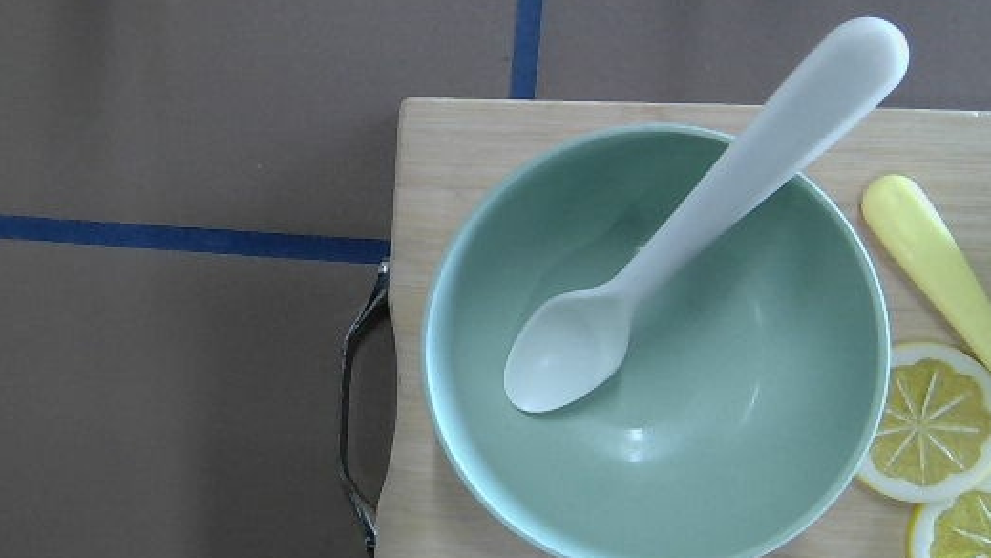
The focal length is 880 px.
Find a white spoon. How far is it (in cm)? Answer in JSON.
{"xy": [569, 346], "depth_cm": 30.4}
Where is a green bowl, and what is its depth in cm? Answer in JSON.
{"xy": [730, 427], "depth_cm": 29.8}
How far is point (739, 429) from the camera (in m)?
0.296
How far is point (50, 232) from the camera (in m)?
0.375
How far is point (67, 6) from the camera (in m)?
0.372
